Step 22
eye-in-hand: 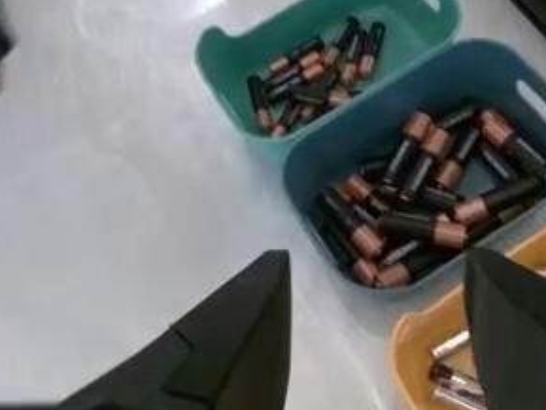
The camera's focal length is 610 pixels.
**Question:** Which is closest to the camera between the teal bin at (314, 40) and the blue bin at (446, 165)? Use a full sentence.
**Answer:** Of the two, the teal bin at (314, 40) and the blue bin at (446, 165), the one nearest the camera is the blue bin.

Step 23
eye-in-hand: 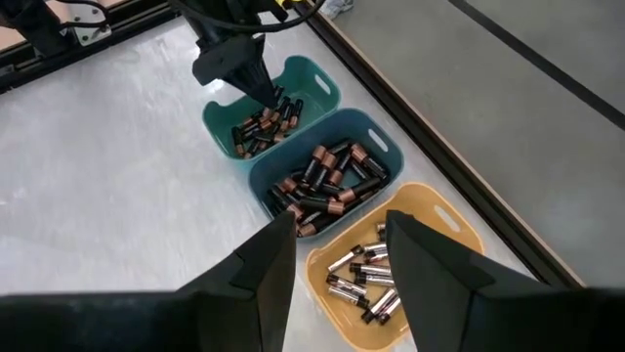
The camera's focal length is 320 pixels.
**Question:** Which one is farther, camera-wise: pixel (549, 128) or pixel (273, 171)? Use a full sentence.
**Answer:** Of pixel (549, 128) and pixel (273, 171), the one farther from the camera is pixel (549, 128).

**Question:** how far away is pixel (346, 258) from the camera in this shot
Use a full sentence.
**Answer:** The distance between the lens and pixel (346, 258) is 33 centimetres.

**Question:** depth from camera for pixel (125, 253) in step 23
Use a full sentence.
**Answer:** The distance between the lens and pixel (125, 253) in step 23 is 37 centimetres.

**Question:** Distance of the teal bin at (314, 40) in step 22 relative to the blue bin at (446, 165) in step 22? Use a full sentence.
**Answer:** The vector from the blue bin at (446, 165) in step 22 to the teal bin at (314, 40) in step 22 has a length of 13 centimetres.

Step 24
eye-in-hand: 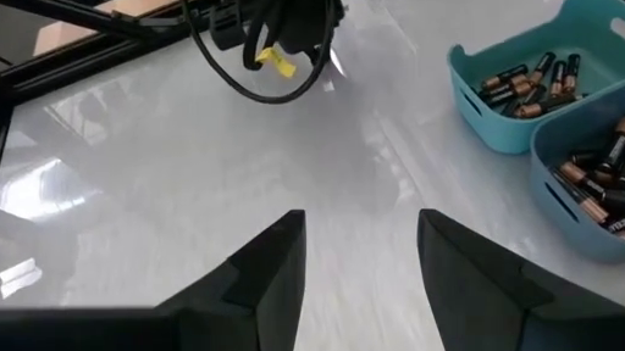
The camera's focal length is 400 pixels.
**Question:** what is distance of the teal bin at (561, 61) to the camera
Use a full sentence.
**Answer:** In camera coordinates, the teal bin at (561, 61) has a depth of 35 centimetres.

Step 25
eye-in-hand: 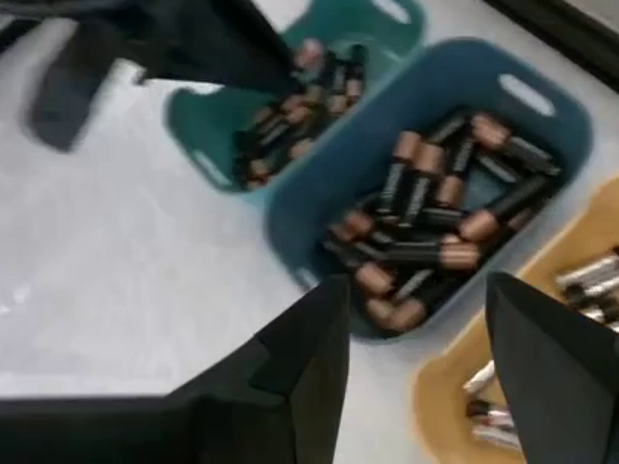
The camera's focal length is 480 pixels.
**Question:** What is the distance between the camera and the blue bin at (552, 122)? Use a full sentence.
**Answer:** Seen from the camera, the blue bin at (552, 122) lies at a depth of 23 centimetres.

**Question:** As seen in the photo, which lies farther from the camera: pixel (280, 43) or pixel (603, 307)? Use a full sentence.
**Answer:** Looking at pixel (280, 43) and pixel (603, 307), the one further back is pixel (280, 43).

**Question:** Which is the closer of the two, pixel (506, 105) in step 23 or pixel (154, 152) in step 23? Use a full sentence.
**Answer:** Between pixel (506, 105) in step 23 and pixel (154, 152) in step 23, the one closer to the camera is pixel (154, 152) in step 23.

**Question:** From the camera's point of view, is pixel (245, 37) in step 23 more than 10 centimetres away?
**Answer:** yep

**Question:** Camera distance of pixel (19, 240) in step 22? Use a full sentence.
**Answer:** Along the camera's viewing axis, pixel (19, 240) in step 22 is 43 centimetres out.

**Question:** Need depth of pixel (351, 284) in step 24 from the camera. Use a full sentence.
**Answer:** The image puts pixel (351, 284) in step 24 at a depth of 31 centimetres.

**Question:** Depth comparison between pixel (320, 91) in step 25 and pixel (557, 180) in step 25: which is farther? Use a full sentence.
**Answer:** Seen from the camera, of pixel (320, 91) in step 25 and pixel (557, 180) in step 25 the further one is pixel (320, 91) in step 25.

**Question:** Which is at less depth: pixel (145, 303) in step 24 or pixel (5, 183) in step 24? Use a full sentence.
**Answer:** The nearer to the camera, of pixel (145, 303) in step 24 and pixel (5, 183) in step 24, is pixel (145, 303) in step 24.

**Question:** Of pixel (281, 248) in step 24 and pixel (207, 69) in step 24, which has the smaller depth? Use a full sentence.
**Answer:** The nearer to the camera, of pixel (281, 248) in step 24 and pixel (207, 69) in step 24, is pixel (281, 248) in step 24.

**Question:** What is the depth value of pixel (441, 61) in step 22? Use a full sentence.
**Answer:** As far as I can tell, pixel (441, 61) in step 22 is 35 centimetres from the camera.

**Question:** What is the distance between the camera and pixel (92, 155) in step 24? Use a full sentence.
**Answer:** In camera coordinates, pixel (92, 155) in step 24 has a depth of 47 centimetres.

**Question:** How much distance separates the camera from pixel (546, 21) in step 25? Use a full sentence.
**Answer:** Pixel (546, 21) in step 25 lies at roughly 28 centimetres from the camera.

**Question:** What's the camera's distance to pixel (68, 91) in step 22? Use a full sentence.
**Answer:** The distance from the camera to pixel (68, 91) in step 22 is 47 centimetres.

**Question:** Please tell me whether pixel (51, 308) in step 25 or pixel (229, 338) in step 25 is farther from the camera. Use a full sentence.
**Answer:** Of pixel (51, 308) in step 25 and pixel (229, 338) in step 25, the one farther from the camera is pixel (51, 308) in step 25.

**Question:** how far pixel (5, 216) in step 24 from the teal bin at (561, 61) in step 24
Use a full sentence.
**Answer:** The direct distance between pixel (5, 216) in step 24 and the teal bin at (561, 61) in step 24 works out to 60 centimetres.

